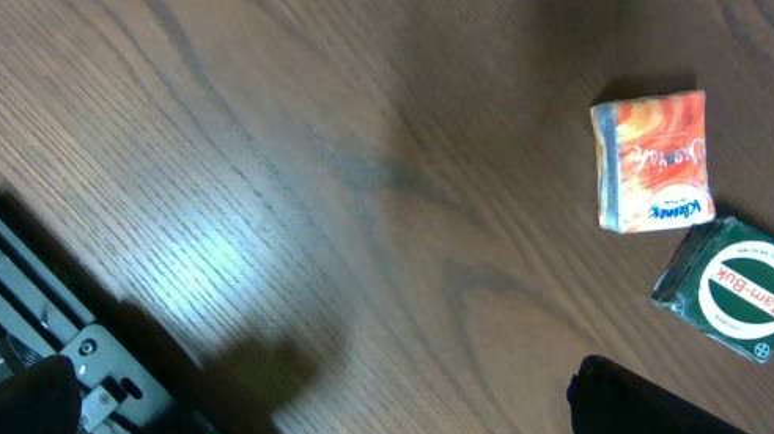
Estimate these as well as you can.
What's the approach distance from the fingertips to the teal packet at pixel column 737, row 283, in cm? 16.5 centimetres more.
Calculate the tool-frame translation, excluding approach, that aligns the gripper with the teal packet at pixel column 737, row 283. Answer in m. Move the gripper 0.233 metres to the right and 0.090 metres down.
